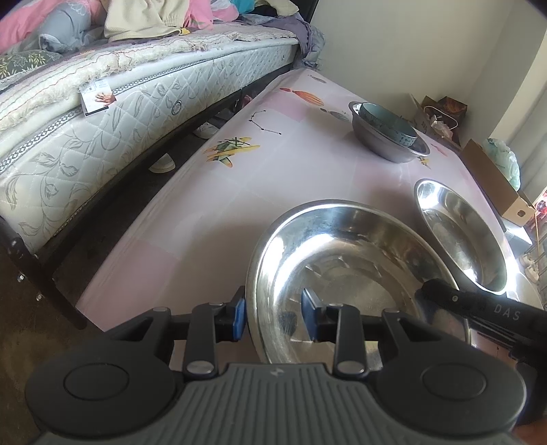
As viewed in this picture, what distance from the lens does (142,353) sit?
61 millimetres

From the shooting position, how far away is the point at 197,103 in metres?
0.684

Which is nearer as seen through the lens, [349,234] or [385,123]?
[349,234]

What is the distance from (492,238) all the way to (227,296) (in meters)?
0.400

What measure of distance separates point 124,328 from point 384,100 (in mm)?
2140

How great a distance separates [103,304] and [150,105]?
505mm

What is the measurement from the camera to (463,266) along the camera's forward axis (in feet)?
0.911

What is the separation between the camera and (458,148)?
1.302 metres

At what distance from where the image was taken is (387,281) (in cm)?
20.0

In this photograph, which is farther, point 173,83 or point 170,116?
point 170,116

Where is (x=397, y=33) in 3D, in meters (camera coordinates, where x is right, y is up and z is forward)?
(0.896, 1.476, 1.286)

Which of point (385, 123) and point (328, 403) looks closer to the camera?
point (328, 403)

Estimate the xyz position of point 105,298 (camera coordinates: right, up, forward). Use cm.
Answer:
(-12.0, -4.6, 14.6)

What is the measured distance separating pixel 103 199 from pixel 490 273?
2.319 ft

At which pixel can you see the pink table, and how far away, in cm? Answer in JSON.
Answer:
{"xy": [205, 212], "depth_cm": 21.2}

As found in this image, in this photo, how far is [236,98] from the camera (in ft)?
3.115

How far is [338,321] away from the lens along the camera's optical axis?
0.087 metres

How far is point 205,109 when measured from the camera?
757mm
